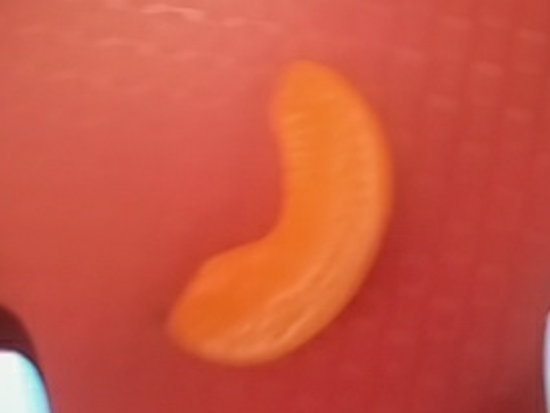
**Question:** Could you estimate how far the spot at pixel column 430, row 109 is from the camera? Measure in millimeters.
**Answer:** The camera is 139 millimeters from the spot at pixel column 430, row 109.

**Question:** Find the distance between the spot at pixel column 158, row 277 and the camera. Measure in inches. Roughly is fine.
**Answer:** Roughly 6 inches.

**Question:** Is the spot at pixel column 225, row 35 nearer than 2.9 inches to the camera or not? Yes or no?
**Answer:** no

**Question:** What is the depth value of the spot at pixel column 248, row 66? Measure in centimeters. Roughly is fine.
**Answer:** Roughly 14 centimeters from the viewpoint.

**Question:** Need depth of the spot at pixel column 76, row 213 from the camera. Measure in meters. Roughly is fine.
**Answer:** It's roughly 0.14 meters from the lens.

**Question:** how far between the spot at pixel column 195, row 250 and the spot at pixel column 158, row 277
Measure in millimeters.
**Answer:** Roughly 9 millimeters in a straight line.

